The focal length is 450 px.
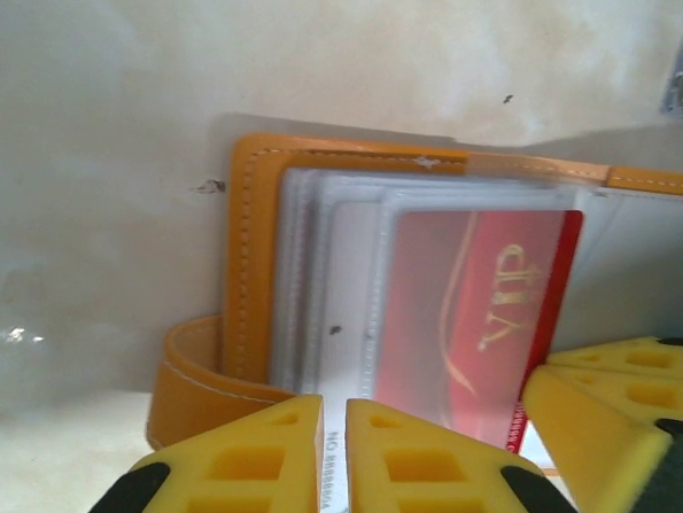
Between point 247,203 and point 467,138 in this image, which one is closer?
point 247,203

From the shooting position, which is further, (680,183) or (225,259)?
(680,183)

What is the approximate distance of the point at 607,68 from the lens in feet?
0.416

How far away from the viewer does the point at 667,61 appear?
13.5 cm

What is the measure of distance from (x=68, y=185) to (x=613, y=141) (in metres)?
0.145

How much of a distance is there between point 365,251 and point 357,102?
0.034m

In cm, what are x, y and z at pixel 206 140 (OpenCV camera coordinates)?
(-2.7, -2.3, 9.1)

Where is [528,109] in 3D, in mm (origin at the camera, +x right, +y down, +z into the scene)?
(50, -39, 120)

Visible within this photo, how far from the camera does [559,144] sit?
5.05 inches

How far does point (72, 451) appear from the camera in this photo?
0.099 metres

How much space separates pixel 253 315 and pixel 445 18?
0.080 m

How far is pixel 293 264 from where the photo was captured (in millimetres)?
94

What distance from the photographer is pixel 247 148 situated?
0.091m

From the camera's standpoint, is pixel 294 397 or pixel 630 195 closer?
pixel 294 397

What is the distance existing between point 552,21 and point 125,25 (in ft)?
0.331

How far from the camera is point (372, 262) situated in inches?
3.86

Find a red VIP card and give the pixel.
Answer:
[465,306]

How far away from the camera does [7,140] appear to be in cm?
7.8
